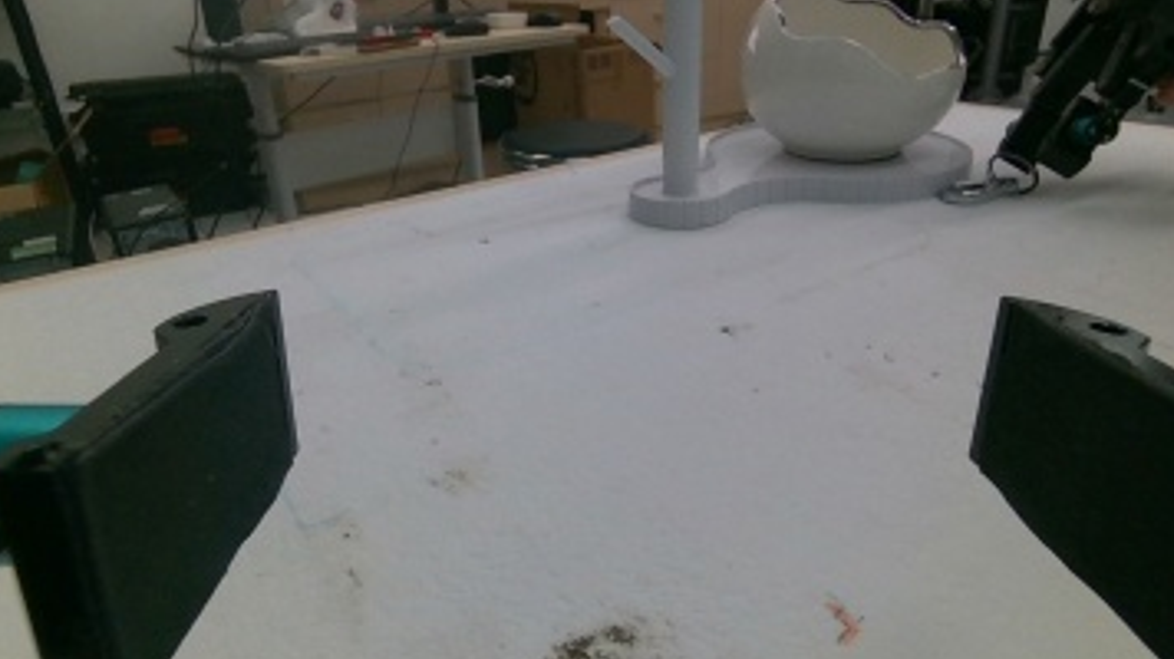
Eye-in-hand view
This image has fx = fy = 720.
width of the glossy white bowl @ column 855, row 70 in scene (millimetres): 123
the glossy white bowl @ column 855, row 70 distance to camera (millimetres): 402
